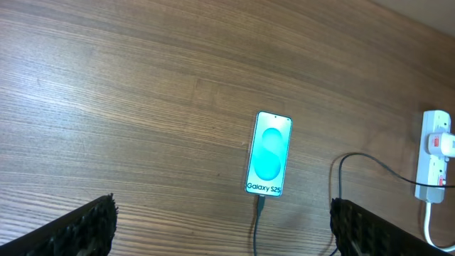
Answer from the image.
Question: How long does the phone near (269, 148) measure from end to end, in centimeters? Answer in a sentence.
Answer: End to end, the phone near (269, 148) spans about 14.5 cm.

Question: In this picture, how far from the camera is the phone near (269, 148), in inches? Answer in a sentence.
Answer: The phone near (269, 148) appears at a camera distance of 16.4 in.

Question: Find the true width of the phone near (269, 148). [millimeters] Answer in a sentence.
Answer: The phone near (269, 148) is roughly 69 mm across.

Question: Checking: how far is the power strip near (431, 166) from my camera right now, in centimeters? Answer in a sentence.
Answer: The depth of the power strip near (431, 166) is 50.5 cm.

